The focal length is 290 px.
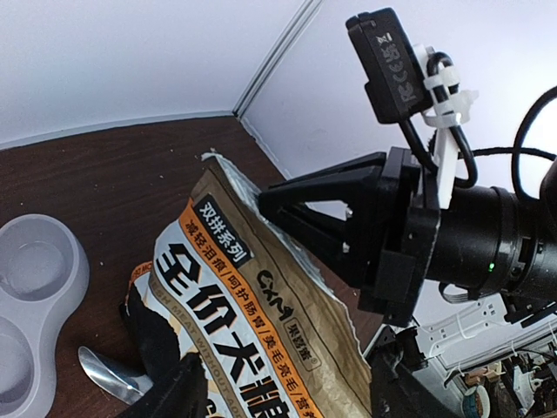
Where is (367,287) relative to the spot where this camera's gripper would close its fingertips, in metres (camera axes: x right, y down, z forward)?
(0.040, -0.018, 0.046)

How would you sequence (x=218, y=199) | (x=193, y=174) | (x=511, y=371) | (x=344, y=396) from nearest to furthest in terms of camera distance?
(x=344, y=396) → (x=218, y=199) → (x=193, y=174) → (x=511, y=371)

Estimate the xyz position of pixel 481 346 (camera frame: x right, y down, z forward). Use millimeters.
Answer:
(527, 346, 616)

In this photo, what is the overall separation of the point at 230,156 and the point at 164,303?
52.0cm

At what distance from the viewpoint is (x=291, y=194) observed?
165 millimetres

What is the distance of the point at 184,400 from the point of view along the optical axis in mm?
74

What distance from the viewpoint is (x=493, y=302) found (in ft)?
1.15

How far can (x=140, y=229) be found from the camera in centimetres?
46.3

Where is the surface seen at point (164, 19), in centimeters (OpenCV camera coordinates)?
(-23.4, -38.2, 44.5)

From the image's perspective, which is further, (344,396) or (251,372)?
(251,372)

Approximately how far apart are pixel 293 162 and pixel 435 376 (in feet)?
2.38

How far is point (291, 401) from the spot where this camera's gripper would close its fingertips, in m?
0.14

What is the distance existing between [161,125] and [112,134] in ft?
0.43

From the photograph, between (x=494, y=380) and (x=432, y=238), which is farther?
(x=494, y=380)

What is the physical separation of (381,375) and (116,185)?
53.7cm

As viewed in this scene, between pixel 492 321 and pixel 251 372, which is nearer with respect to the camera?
pixel 251 372

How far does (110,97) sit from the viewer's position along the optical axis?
19.89 inches

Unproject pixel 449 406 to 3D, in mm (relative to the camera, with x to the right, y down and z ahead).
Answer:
(449, 518, 604)

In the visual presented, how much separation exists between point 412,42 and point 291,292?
0.63 meters

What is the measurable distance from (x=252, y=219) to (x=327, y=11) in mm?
691

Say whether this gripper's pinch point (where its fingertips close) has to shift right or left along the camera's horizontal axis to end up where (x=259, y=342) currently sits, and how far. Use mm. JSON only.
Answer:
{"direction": "left", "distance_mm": 22}

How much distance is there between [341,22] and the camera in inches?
24.27

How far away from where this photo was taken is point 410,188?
0.426 ft

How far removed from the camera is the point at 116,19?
14.77 inches

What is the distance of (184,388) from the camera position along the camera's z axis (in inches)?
2.93

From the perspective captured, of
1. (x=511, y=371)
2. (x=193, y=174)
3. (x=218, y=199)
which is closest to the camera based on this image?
(x=218, y=199)

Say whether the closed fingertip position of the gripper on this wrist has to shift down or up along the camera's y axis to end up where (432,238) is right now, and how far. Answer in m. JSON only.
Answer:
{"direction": "up", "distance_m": 0.045}
